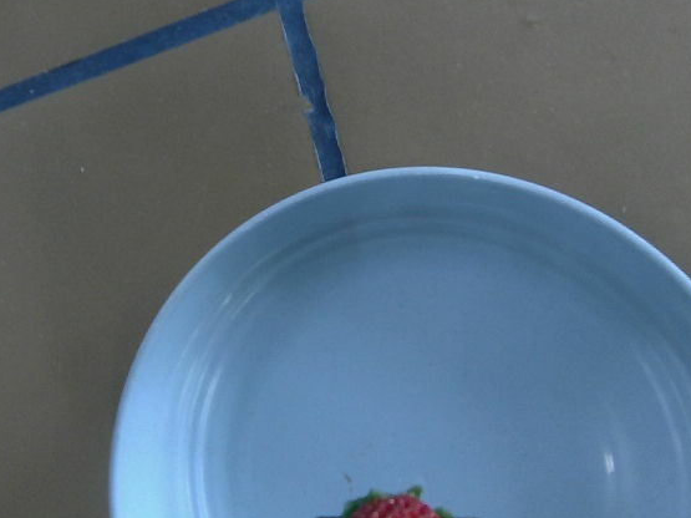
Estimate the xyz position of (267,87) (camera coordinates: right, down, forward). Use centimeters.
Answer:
(-2.9, -6.4, 21.4)

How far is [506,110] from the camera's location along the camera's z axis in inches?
7.68

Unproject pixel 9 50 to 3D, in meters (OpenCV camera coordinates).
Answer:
(-0.140, -0.087, 0.237)

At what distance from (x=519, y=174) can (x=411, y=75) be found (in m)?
0.052

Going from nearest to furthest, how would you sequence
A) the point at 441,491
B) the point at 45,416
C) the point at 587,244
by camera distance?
the point at 587,244, the point at 441,491, the point at 45,416

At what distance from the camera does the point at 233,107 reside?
216mm

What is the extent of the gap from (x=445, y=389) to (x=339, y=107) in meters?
0.106

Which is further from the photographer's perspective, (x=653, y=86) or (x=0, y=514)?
(x=0, y=514)

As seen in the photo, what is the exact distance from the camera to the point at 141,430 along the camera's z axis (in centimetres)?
19.6

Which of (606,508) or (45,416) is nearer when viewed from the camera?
(606,508)

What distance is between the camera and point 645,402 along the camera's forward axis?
6.99 inches

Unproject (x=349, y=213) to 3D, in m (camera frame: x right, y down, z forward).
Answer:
(0.001, -0.015, 0.187)

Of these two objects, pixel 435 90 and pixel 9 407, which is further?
pixel 9 407

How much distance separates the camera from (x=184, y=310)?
0.632 feet

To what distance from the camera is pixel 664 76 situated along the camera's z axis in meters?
0.185

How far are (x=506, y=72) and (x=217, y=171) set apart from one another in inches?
4.34

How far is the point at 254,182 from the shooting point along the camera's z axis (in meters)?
0.214

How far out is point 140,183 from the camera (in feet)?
0.733

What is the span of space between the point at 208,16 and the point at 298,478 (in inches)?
6.87

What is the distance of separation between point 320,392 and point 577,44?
0.483 feet

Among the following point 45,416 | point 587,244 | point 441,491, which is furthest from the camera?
point 45,416

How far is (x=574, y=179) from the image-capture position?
0.621 feet

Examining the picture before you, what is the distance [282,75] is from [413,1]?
5.4 centimetres
